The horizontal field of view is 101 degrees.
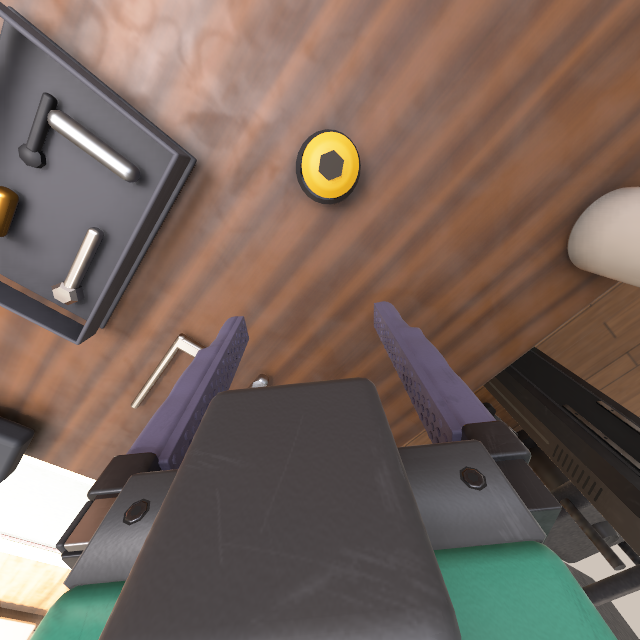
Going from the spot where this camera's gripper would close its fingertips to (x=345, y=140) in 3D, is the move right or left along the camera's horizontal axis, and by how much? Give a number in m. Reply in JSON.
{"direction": "right", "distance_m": 0.027}

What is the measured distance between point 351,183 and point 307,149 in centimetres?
4.4

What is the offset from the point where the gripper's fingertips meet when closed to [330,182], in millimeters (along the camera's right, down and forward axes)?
(15, -115, 51)

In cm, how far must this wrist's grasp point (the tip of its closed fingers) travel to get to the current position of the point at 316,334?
15.8

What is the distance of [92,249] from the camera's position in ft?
0.841

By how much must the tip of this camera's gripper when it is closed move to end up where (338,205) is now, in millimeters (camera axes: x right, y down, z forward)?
(25, -115, 94)

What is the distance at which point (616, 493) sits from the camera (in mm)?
434

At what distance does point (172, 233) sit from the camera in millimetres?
267

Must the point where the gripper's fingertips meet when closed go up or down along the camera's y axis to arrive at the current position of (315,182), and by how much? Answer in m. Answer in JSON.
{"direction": "up", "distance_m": 0.116}

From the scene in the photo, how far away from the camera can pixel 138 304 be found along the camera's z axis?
0.298 meters

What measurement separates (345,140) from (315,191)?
0.044 meters

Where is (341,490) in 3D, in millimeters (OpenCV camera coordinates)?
(3, 20, 31)

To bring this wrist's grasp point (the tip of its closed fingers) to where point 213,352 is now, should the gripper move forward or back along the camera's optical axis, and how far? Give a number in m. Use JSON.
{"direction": "back", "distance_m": 0.043}

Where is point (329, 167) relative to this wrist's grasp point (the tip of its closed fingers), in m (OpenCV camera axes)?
(0.014, -0.124, 0.045)

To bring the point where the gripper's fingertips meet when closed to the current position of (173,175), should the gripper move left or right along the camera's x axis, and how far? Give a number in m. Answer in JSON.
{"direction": "left", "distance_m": 0.114}

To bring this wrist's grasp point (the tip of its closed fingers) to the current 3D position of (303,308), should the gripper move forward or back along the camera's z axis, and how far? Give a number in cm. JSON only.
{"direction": "forward", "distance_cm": 14.1}

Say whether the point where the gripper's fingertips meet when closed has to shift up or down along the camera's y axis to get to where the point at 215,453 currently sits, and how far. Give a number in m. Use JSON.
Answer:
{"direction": "down", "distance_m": 0.018}

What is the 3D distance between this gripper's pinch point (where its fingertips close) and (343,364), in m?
0.191

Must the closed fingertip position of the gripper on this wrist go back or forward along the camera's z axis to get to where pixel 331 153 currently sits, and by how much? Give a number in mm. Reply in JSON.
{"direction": "forward", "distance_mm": 41}

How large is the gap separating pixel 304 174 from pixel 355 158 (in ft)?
0.143
